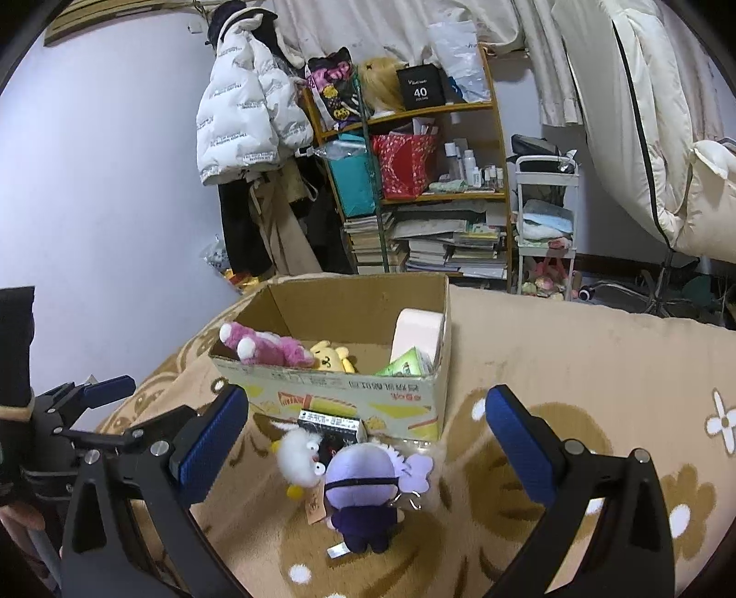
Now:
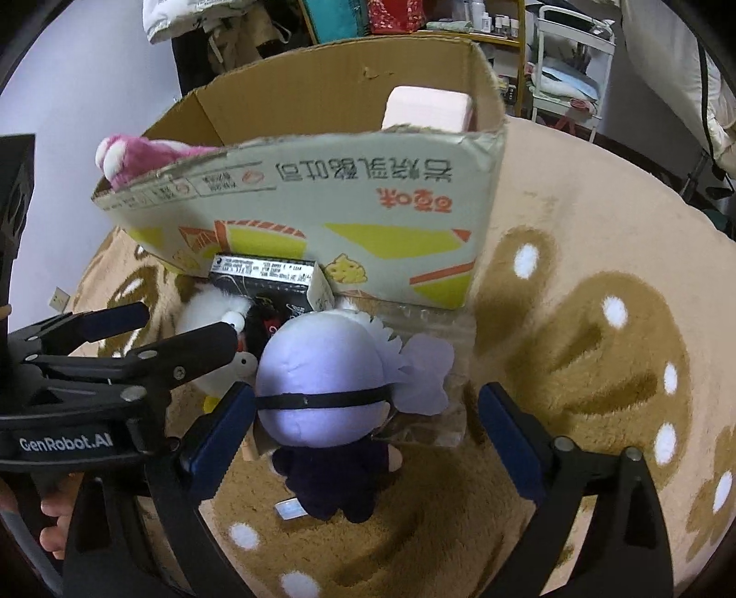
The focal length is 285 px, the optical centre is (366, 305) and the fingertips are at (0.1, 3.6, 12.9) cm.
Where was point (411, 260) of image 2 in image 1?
[407, 419]
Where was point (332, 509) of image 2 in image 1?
[365, 544]
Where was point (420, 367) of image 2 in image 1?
[413, 469]
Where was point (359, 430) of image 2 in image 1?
[380, 499]
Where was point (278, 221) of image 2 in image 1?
[344, 400]
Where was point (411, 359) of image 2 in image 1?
[409, 465]
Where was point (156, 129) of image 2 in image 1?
[247, 313]
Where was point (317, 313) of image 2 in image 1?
[360, 444]
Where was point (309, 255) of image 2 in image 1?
[357, 415]
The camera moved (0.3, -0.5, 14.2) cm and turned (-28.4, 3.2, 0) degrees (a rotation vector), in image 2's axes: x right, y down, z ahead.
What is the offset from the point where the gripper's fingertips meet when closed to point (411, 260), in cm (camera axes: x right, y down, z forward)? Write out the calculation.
Match in image 1: (407, 419)
Lens distortion: too large to triangulate
Depth ~ 12.1 cm
Right of the camera = (x - centre x) * depth / focal length = (411 - 366) * 12.1 / 285 = 1.9 cm
Down from the camera = (y - centre y) * depth / focal length = (260 - 305) * 12.1 / 285 = -1.9 cm
From the fingertips = (right, down, depth) - fingertips = (1.9, -1.9, 12.1) - (0.1, 3.6, 12.9) = (1.8, -5.5, -0.8) cm
If I closed now, would that point be between the fingertips? no
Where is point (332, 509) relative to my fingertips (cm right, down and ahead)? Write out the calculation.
Match in image 1: (365, 544)
Lens distortion: too large to triangulate
Depth ~ 11.2 cm
Right of the camera ~ -1.7 cm
Down from the camera ~ 10.0 cm
From the fingertips = (right, down, depth) - fingertips = (-1.7, 10.0, 11.2) - (0.1, 3.6, 12.9) = (-1.8, 6.4, -1.7) cm
If I closed now, would that point be between the fingertips? no
